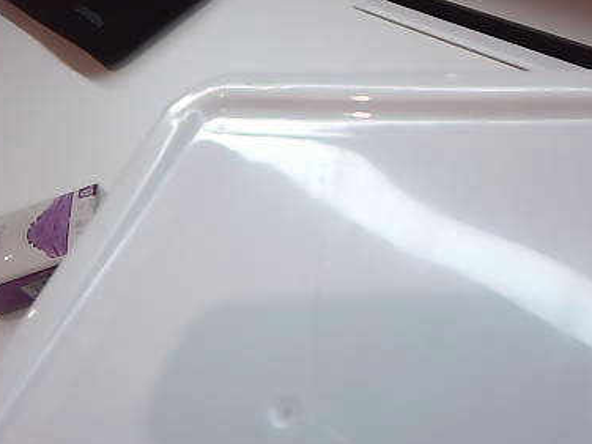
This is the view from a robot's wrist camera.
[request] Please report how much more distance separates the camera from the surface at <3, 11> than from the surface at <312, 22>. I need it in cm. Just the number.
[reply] 16.3
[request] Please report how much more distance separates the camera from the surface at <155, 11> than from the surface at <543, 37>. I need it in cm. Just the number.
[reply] 12.6
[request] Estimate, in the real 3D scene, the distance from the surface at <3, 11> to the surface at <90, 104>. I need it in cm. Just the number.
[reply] 21.0
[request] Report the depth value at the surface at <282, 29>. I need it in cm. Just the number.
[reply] 48.8
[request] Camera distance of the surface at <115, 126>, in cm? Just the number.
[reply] 47.9
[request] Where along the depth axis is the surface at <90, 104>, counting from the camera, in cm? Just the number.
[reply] 50.5
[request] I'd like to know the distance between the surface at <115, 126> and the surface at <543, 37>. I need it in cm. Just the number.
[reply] 27.1
